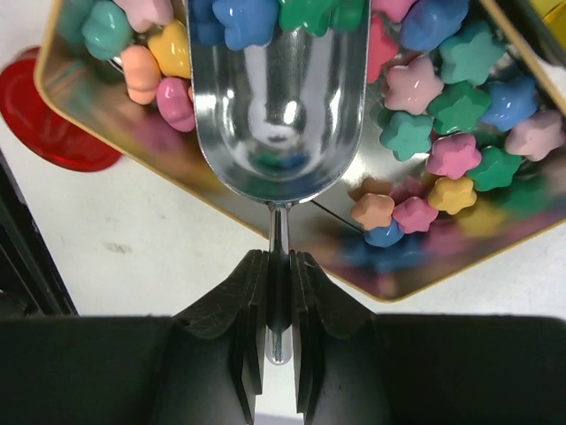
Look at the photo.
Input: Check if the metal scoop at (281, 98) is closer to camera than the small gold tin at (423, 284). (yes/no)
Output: Yes.
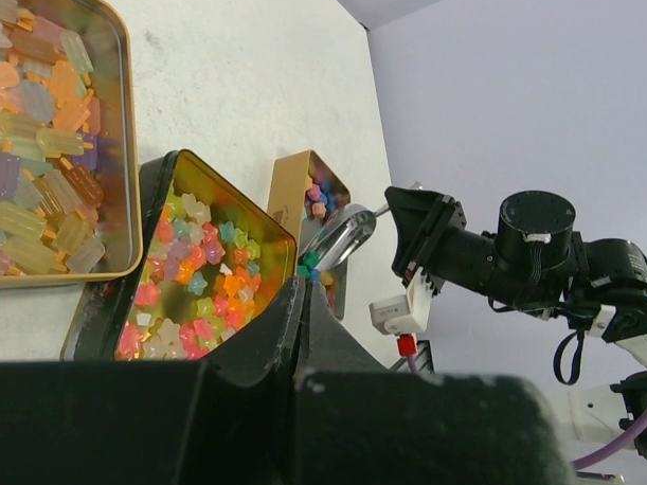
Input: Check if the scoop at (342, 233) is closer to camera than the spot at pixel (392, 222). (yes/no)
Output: Yes.
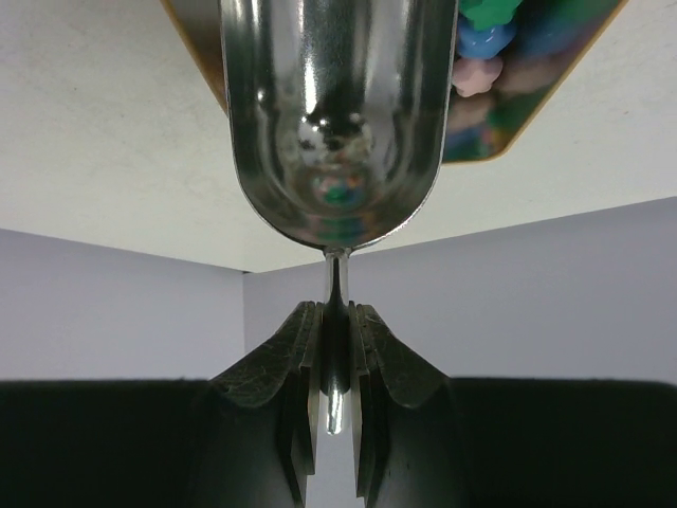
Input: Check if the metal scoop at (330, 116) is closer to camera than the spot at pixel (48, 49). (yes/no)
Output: Yes.
